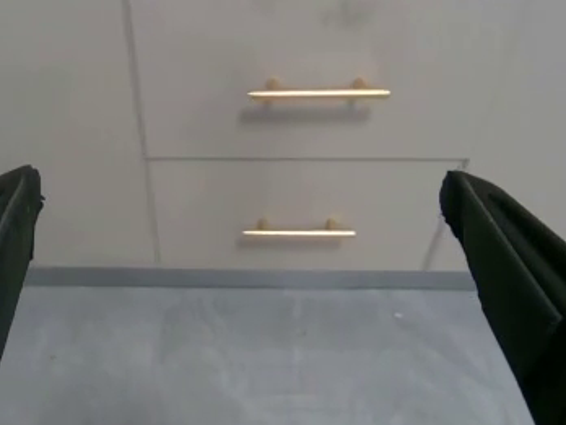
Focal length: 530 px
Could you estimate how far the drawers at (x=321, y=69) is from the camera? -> 601 millimetres.
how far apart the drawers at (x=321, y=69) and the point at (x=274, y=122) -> 87 millimetres.
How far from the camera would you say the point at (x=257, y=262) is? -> 848 millimetres.
